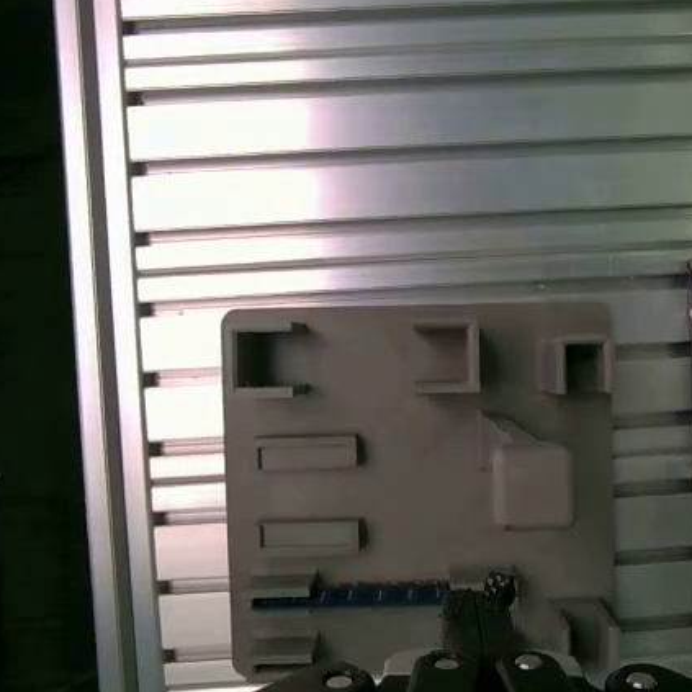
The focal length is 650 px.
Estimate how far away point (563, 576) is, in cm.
36.8
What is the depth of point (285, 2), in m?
0.363
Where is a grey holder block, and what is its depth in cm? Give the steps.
Pixel: (573, 362)
Edge pixels: (539, 365), (611, 365)
Apparent size = 611 - 539 = 72 px
Physical size ≈ 3.9 cm
Depth = focal length * physical size / apparent size = 650 * 3.9 / 72 = 35.2 cm
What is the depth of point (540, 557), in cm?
36.8
